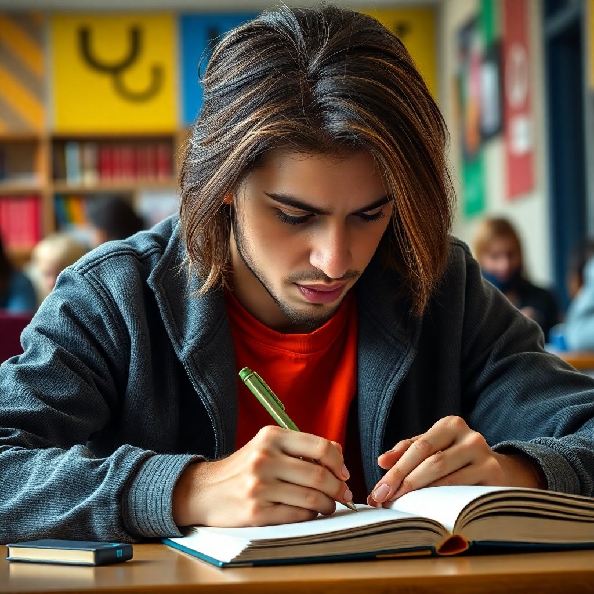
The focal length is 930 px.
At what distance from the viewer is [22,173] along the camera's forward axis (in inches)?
271

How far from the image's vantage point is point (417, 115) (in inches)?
47.9

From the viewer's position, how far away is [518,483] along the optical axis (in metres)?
1.04

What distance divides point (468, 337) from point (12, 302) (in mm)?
3574

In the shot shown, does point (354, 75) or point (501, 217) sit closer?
point (354, 75)

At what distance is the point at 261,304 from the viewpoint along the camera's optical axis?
135 centimetres

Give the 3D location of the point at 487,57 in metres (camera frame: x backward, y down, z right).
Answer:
(-5.71, -1.47, 1.17)

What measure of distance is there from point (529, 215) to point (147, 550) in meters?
4.71

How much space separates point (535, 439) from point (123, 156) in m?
6.07

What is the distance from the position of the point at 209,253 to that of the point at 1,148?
6.04 meters

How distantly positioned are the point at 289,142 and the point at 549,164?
409 cm

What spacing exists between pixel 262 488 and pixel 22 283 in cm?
394

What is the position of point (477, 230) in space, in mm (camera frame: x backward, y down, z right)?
(-4750, -339, 922)

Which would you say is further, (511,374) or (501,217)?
(501,217)

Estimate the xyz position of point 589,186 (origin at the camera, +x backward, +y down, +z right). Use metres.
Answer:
(-4.71, -0.56, 1.48)

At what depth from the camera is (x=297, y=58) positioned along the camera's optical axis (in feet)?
4.02

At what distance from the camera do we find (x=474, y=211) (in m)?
6.27

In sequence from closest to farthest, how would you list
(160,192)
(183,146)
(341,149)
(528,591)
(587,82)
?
1. (528,591)
2. (341,149)
3. (183,146)
4. (587,82)
5. (160,192)

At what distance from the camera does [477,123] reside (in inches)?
239

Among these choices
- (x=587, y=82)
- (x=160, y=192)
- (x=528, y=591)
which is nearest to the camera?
(x=528, y=591)

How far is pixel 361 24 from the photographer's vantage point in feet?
4.14

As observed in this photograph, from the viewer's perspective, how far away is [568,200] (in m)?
4.96
